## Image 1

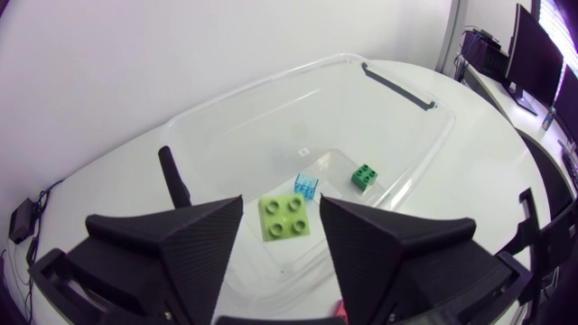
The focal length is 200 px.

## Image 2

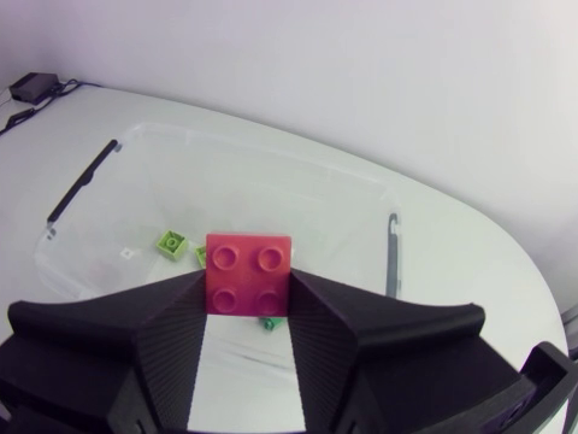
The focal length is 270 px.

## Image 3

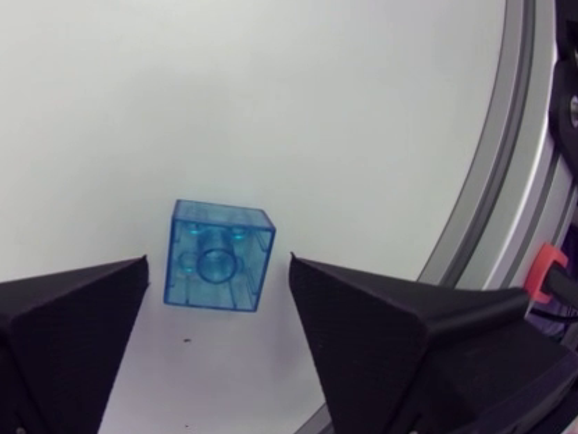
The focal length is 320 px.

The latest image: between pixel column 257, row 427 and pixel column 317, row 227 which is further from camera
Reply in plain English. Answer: Pixel column 257, row 427 is further away.
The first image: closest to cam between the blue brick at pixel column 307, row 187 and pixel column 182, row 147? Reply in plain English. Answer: I'd say pixel column 182, row 147.
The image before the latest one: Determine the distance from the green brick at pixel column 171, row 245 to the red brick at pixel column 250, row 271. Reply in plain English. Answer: ~28.8 centimetres
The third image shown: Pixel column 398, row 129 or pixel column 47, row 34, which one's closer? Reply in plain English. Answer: Pixel column 47, row 34 is closest.
